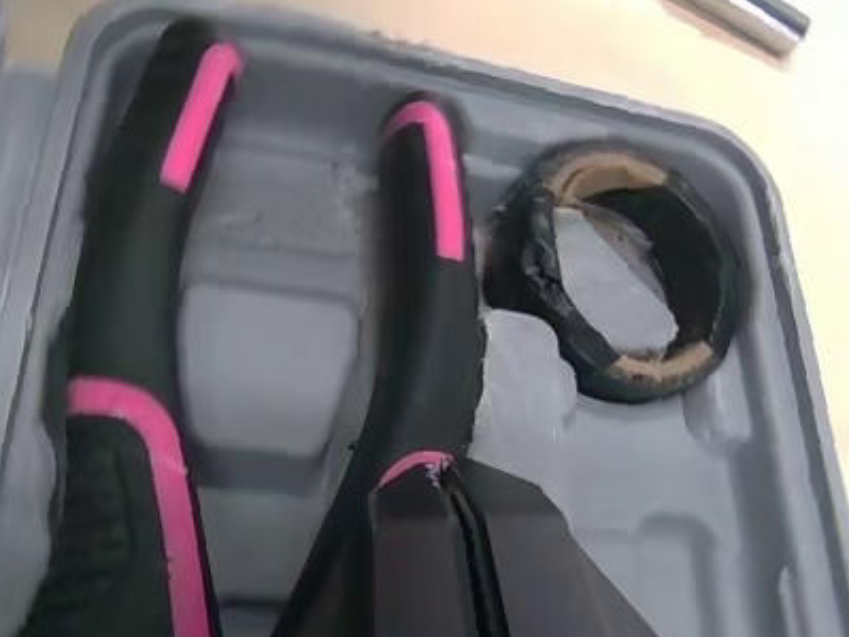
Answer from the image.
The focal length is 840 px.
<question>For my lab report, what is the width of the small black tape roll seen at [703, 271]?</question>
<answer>44 millimetres</answer>
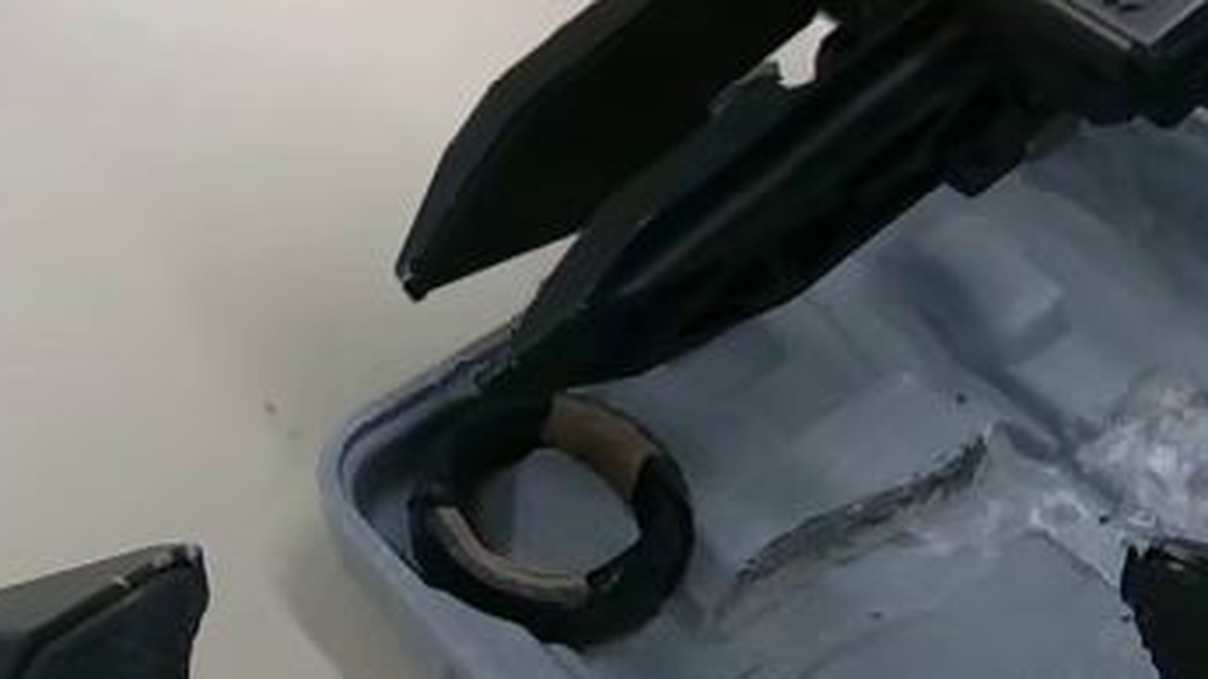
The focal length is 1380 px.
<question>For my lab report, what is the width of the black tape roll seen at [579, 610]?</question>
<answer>43 millimetres</answer>
